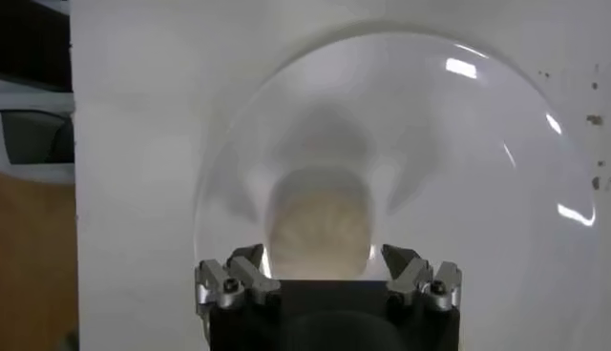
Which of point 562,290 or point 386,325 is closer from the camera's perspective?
point 386,325

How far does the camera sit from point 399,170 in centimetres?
26.2

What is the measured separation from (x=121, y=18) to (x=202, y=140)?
12.0cm

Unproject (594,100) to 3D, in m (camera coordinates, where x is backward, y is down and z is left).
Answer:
(-0.272, -0.067, -0.250)

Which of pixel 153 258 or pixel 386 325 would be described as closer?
pixel 386 325

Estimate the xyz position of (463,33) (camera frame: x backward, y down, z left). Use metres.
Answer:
(-0.266, -0.122, -0.132)

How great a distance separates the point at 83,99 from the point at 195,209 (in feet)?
0.42

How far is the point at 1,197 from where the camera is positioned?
0.86 metres

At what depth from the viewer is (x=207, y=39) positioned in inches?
10.11

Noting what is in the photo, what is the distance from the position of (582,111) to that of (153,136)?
369 mm

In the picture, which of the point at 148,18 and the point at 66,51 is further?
the point at 66,51

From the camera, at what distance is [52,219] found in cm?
87.8

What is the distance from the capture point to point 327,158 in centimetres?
25.7

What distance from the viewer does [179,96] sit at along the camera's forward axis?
0.26 meters

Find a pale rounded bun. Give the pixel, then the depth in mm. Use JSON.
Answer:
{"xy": [318, 229], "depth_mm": 271}

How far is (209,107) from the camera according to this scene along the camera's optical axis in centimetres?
25.7

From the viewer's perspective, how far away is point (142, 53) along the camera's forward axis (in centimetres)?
25.5

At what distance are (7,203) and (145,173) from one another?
0.94 metres
